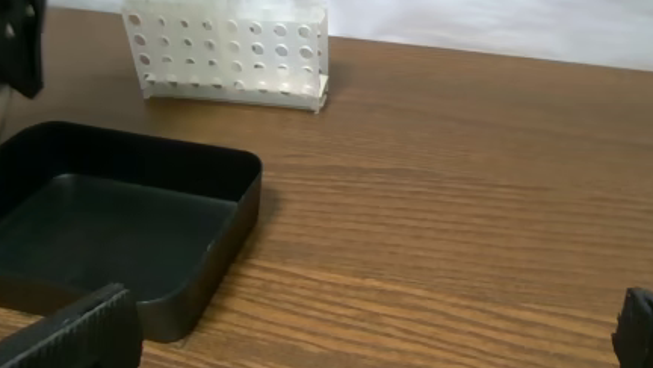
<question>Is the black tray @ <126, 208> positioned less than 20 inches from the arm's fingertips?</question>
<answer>yep</answer>
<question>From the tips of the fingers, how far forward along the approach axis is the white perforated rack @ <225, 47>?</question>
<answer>13.8 inches more.</answer>
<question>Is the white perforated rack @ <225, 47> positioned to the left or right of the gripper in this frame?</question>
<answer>The white perforated rack @ <225, 47>? left.</answer>
